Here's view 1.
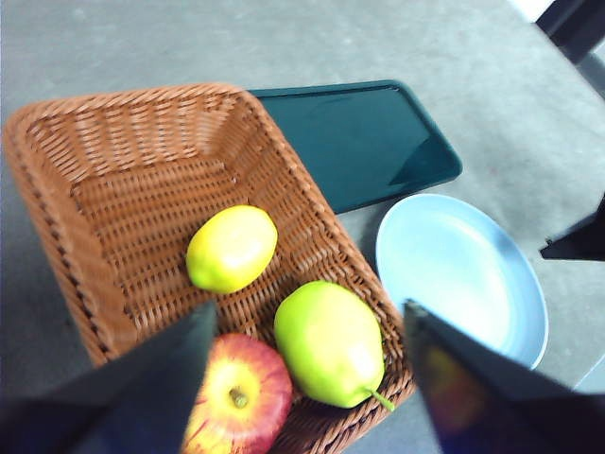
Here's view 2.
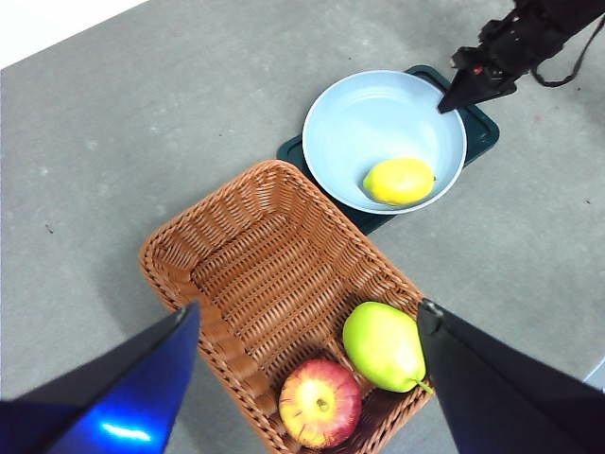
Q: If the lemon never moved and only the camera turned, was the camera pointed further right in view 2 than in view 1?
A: no
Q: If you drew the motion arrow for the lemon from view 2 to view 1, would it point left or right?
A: left
